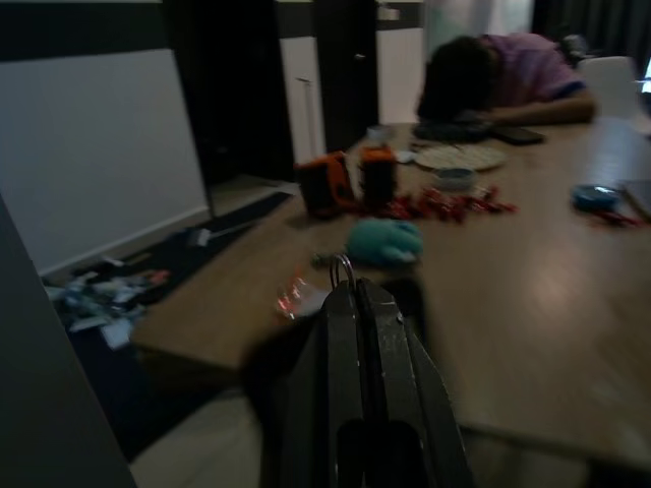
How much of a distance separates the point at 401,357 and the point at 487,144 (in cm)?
105.8

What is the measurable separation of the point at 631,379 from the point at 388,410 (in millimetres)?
361

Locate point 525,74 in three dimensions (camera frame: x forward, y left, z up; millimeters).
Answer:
(1141, -569, 481)

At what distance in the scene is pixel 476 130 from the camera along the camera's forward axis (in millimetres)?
1029

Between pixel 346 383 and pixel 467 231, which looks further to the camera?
pixel 467 231

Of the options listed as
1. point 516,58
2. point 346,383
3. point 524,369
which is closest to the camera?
point 346,383

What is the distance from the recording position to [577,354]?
1.171 ft

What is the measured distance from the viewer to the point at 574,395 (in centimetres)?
31.7

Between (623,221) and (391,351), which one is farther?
(623,221)

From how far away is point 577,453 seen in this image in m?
0.274

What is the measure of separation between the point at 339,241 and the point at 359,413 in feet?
1.746

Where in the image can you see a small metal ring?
[341, 271]

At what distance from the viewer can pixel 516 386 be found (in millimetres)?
330

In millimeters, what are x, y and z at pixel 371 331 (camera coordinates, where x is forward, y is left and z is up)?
(84, -10, -18)

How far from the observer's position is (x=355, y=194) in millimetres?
753

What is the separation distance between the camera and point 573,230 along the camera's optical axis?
0.579m

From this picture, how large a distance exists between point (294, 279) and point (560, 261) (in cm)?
33.3

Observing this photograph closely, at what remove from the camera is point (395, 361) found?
7.6 cm
